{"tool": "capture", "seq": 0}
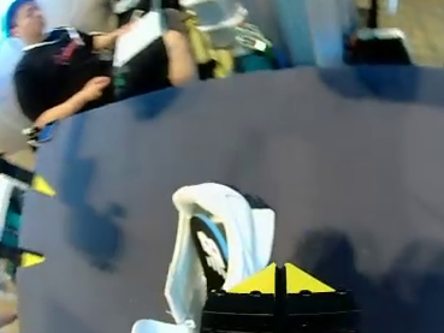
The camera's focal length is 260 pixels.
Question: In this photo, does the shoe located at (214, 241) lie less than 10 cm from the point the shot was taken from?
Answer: nope

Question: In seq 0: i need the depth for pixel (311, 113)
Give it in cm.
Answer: 34.2 cm

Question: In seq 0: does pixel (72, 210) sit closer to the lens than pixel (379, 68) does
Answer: nope

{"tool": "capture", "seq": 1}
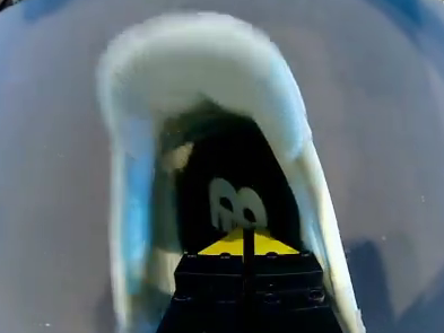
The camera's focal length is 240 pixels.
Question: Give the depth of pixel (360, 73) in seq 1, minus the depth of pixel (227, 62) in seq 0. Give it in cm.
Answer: -144.1 cm

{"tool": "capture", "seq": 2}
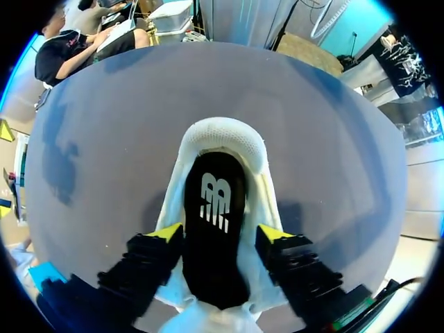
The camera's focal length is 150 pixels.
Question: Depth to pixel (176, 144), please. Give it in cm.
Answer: 18.6 cm

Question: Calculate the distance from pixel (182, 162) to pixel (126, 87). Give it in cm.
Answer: 22.8 cm

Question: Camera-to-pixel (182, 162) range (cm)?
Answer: 9.2 cm

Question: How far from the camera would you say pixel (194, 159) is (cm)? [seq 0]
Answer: 40.7 cm

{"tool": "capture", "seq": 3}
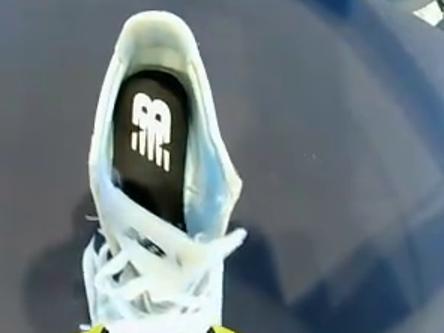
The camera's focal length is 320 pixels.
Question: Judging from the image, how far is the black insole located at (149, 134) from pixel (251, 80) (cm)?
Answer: 13.3 cm

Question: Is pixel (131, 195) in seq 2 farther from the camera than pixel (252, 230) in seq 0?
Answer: nope

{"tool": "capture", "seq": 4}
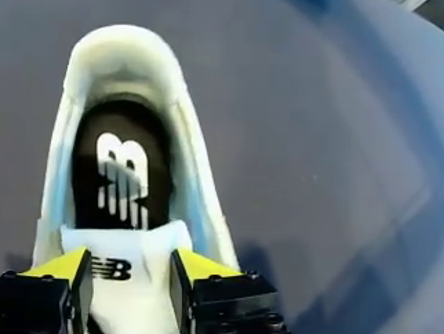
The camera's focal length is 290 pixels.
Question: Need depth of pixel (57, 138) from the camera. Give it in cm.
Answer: 11.8 cm

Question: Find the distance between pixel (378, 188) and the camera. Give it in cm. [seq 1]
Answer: 15.0 cm

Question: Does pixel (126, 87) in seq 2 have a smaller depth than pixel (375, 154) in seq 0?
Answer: yep

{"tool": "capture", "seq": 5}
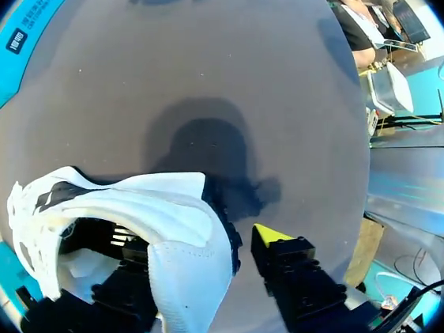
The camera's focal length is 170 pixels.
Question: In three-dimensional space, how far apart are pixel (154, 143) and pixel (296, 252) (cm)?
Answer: 14.2 cm

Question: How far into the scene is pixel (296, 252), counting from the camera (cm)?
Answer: 7.2 cm

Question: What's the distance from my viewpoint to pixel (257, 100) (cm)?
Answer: 15.4 cm

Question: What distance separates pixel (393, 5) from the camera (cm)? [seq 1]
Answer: 17.6 cm

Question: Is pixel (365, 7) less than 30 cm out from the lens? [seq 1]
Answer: yep

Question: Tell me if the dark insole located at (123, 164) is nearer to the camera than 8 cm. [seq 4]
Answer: nope

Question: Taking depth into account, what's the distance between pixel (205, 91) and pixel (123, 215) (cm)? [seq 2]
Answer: 21.9 cm

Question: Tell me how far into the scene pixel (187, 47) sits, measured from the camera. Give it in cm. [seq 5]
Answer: 14.3 cm

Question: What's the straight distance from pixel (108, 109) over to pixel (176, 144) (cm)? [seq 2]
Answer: 16.0 cm

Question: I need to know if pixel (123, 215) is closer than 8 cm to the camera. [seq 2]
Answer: nope

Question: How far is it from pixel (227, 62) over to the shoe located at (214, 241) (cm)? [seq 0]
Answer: 155.5 cm

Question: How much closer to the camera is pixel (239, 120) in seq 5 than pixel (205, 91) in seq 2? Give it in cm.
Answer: 4.1 cm

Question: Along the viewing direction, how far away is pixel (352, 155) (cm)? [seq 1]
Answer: 15.5 cm

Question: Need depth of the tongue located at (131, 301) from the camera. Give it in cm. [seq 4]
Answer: 11.2 cm

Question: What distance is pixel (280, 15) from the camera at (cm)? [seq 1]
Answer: 17.5 cm

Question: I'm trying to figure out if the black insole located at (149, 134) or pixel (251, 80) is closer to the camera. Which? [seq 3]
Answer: the black insole located at (149, 134)

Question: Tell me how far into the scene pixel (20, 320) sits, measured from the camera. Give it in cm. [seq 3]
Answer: 21.6 cm

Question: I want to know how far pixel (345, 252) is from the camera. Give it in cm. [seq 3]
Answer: 29.9 cm

